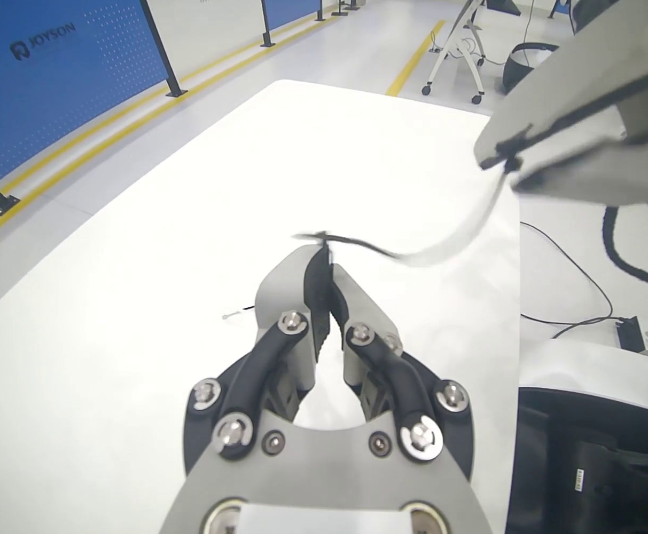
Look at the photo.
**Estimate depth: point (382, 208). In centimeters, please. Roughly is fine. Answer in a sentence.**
The distance between the lens and point (382, 208) is 38 cm.

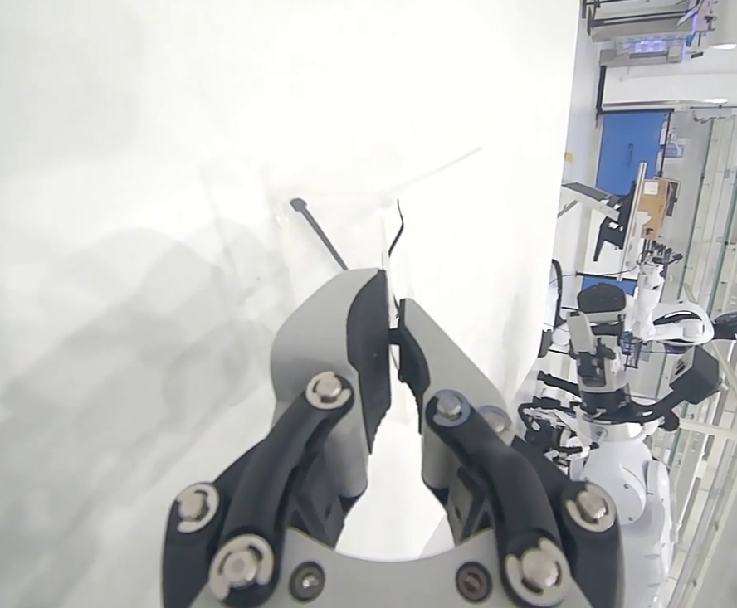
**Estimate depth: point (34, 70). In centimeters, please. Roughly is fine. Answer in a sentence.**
The distance between the lens and point (34, 70) is 8 cm.

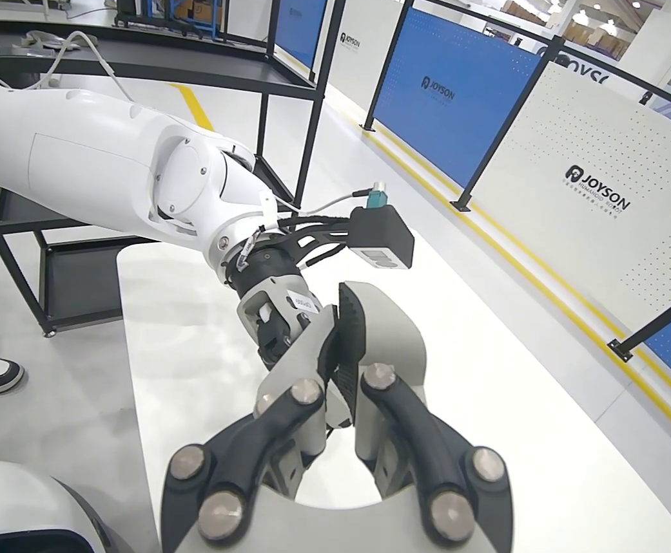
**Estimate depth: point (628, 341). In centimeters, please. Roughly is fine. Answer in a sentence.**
The distance between the lens and point (628, 341) is 136 cm.

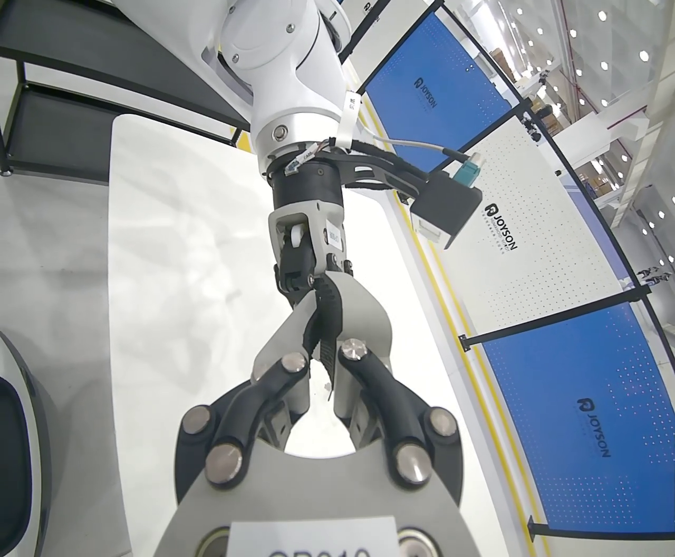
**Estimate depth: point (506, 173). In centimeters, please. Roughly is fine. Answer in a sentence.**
The distance between the lens and point (506, 173) is 150 cm.

